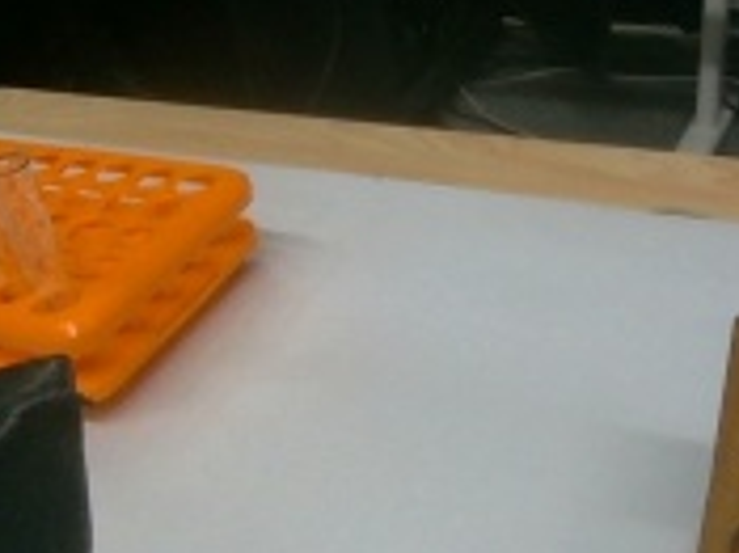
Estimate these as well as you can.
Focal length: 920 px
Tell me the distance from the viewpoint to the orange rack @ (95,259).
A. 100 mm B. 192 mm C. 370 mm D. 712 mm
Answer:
C
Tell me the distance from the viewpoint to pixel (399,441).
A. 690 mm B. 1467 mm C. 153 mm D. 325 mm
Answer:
D
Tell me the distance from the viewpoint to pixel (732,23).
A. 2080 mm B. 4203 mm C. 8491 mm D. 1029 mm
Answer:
A
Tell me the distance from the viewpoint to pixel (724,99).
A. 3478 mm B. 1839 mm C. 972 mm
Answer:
B
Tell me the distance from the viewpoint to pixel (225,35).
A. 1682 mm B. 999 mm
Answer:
A
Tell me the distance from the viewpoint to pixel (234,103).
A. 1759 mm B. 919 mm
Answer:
A
